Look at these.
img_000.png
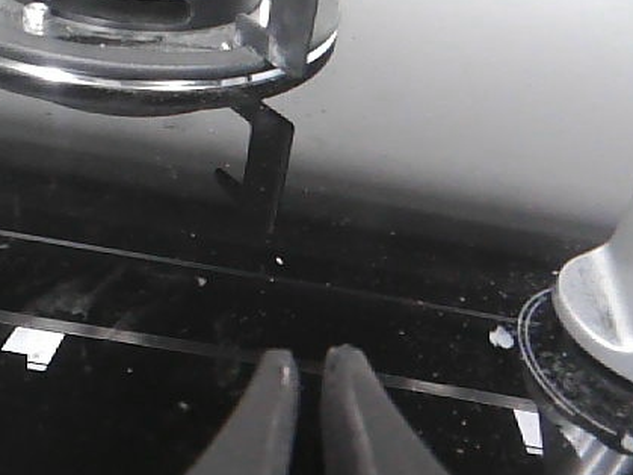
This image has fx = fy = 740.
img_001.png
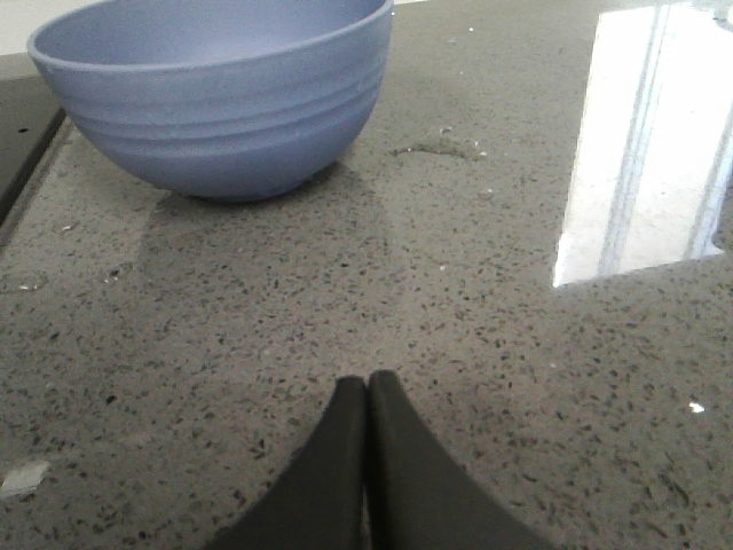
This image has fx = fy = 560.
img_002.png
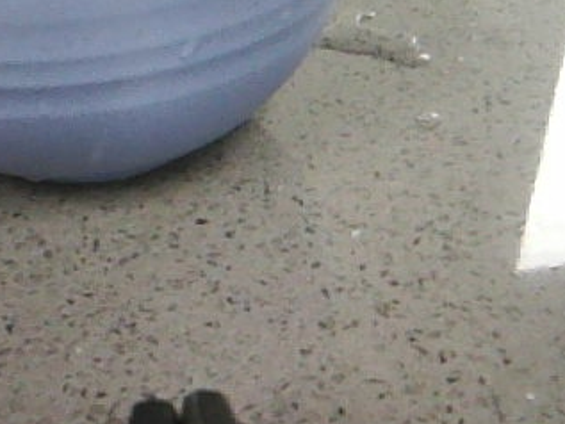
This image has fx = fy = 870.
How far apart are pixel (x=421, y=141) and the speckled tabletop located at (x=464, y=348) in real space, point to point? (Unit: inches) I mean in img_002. 3.0 inches
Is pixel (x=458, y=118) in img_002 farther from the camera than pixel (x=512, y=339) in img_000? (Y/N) Y
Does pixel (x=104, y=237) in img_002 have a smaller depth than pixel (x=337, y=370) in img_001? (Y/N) N
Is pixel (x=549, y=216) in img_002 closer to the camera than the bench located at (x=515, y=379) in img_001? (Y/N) N
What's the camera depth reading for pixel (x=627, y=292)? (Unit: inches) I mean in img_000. 6.7 inches
